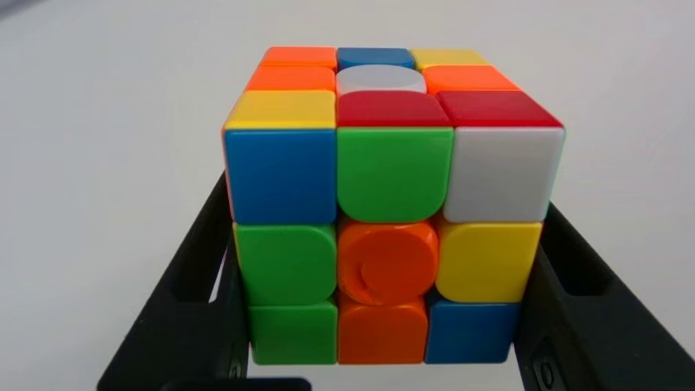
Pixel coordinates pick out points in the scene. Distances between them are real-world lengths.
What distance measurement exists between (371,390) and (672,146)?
249 millimetres

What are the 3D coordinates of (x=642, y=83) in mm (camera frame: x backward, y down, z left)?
(-294, -73, -193)

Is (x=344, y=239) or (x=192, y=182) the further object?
(x=192, y=182)

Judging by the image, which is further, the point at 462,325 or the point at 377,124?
the point at 462,325

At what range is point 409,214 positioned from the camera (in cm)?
8.6

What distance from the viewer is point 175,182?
0.301 meters

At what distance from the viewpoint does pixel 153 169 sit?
0.302 meters

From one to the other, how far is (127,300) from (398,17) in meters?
0.262

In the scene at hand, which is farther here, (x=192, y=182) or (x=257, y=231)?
(x=192, y=182)

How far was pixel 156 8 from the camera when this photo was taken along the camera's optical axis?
30.7 cm

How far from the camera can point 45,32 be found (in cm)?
30.8

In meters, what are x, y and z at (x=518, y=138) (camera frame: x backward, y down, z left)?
(-0.078, -0.010, -0.029)

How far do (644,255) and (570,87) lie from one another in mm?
117

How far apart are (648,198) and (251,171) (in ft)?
0.977

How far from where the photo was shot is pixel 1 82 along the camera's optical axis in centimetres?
30.7

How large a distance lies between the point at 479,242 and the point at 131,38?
0.303 meters

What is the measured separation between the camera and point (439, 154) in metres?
0.079

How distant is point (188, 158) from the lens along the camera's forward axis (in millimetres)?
301

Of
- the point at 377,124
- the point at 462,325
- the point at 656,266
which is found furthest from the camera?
the point at 656,266

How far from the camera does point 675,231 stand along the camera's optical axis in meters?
0.289

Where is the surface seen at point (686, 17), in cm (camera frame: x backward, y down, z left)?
(-29.5, -11.7, -22.3)

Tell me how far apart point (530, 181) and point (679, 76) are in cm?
28.9

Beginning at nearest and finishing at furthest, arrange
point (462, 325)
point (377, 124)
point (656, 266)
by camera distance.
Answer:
1. point (377, 124)
2. point (462, 325)
3. point (656, 266)
